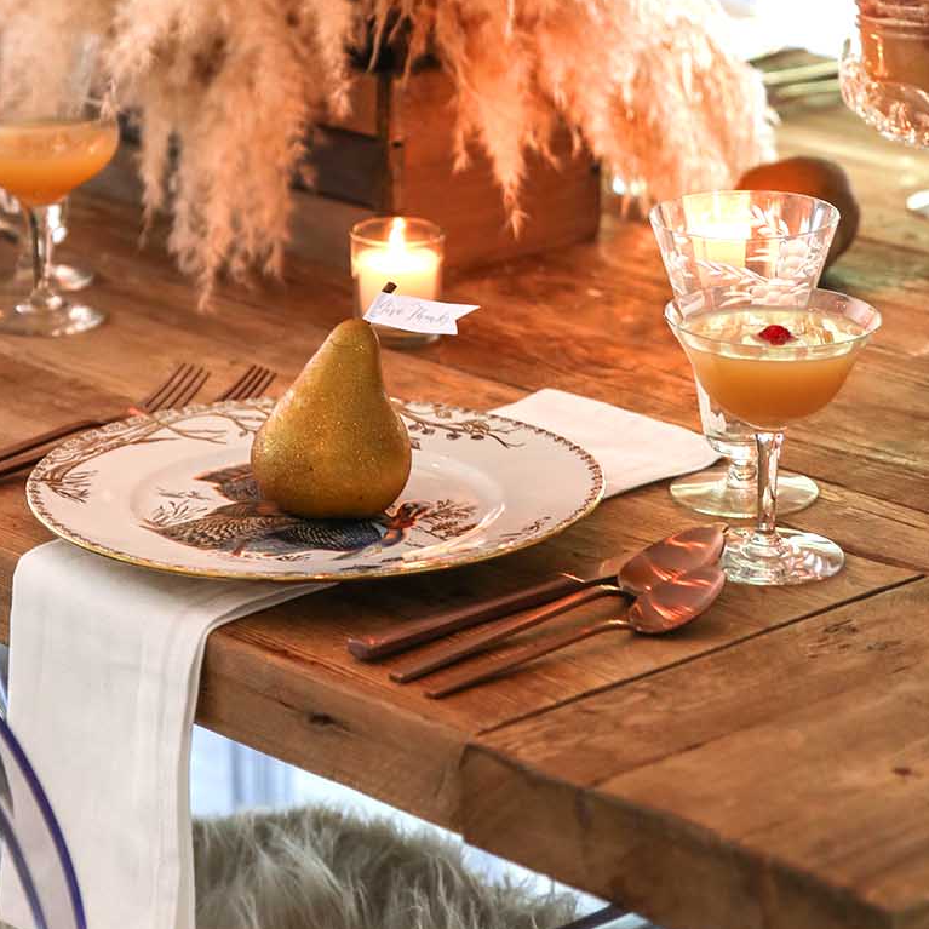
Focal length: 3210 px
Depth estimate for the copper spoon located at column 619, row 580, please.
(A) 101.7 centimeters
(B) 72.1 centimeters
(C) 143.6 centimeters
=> (C) 143.6 centimeters
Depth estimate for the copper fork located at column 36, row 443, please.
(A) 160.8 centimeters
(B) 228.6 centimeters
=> (A) 160.8 centimeters
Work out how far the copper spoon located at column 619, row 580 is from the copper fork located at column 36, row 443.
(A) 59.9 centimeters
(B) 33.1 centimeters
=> (B) 33.1 centimeters
